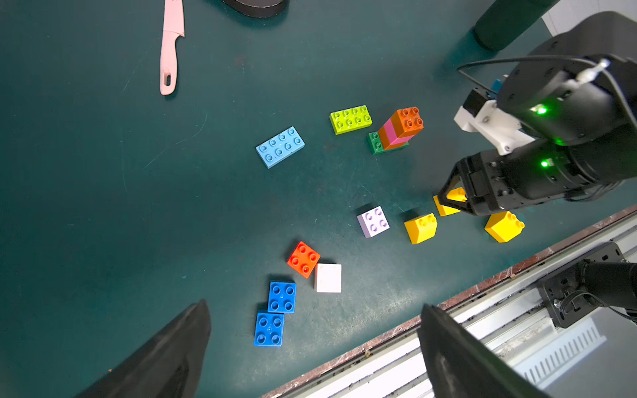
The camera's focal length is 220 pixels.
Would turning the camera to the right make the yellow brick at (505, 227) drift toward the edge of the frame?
no
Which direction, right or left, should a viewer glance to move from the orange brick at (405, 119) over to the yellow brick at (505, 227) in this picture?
right
